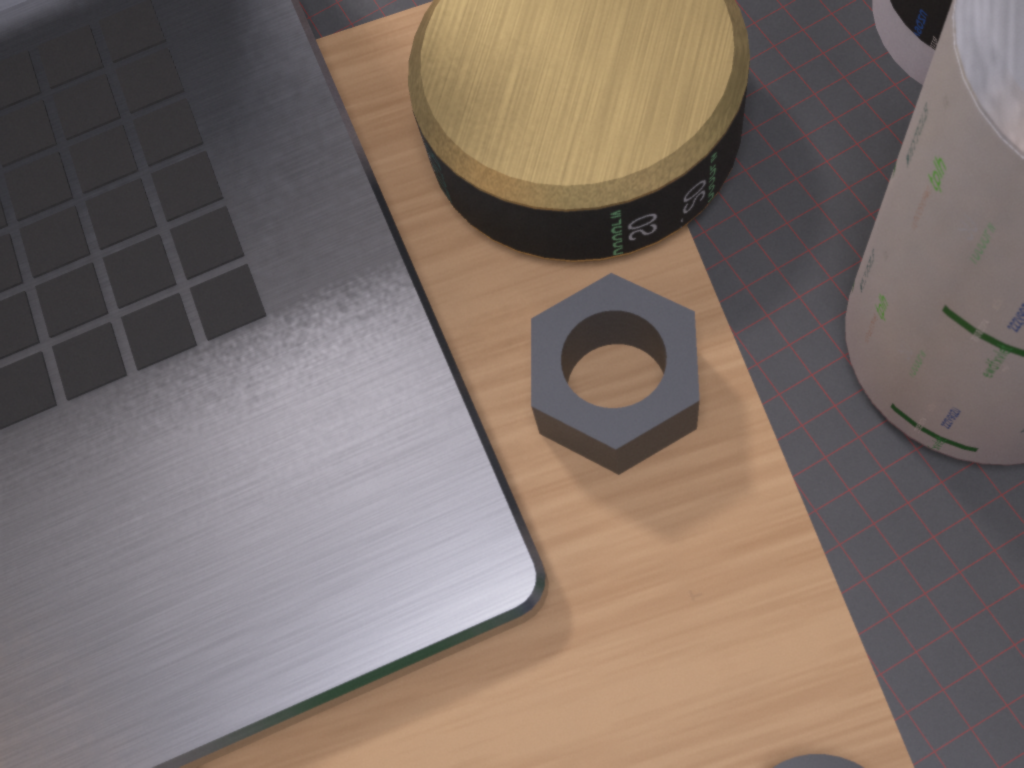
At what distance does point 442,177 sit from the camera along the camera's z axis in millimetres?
295

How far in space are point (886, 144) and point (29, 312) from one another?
228mm

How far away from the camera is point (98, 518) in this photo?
0.915ft

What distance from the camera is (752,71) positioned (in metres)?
0.32

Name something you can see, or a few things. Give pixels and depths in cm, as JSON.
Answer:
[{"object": "can", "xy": [580, 117], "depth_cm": 27.7}]

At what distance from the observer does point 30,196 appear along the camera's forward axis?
314mm

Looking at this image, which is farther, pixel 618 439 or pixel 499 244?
pixel 499 244

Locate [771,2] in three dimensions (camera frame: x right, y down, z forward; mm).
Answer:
(73, -107, 325)

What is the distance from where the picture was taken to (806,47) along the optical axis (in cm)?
31.8

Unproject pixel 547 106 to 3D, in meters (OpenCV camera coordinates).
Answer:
(0.009, -0.067, 0.279)

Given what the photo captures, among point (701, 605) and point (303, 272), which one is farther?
point (303, 272)

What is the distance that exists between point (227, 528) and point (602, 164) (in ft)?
0.40

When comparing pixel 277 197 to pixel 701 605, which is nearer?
pixel 701 605

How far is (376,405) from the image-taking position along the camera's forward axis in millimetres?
281

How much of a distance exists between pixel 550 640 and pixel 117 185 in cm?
16.8

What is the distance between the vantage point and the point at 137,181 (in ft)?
1.02

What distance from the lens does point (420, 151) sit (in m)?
0.32
